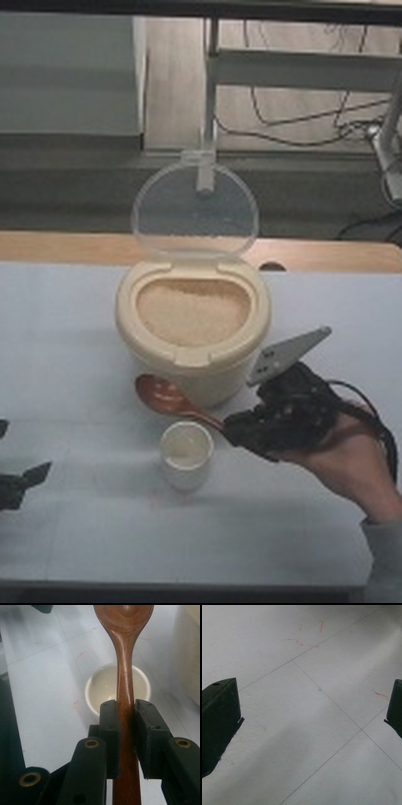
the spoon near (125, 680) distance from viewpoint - 102mm
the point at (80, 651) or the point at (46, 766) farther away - The point at (80, 651)
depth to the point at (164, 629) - 275mm
